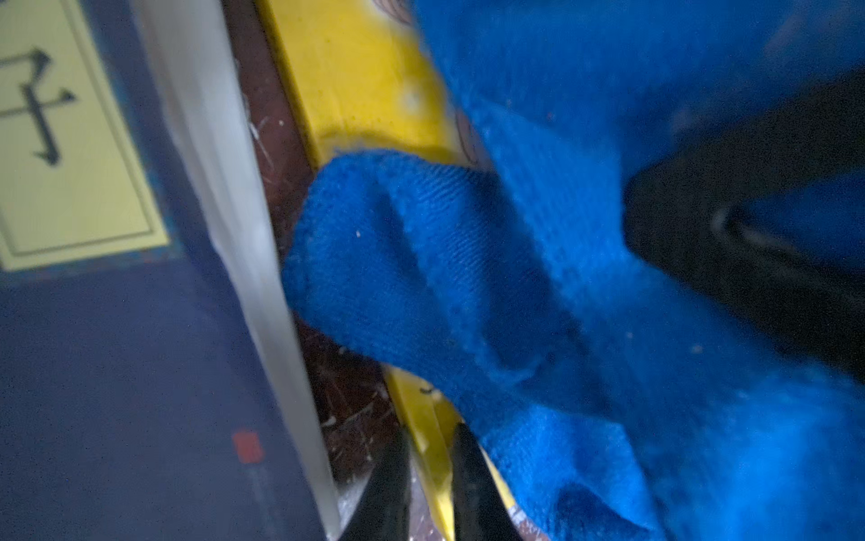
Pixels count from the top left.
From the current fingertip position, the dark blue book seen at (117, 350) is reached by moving 6.8 centimetres left, 4.4 centimetres up and 1.2 centimetres back.
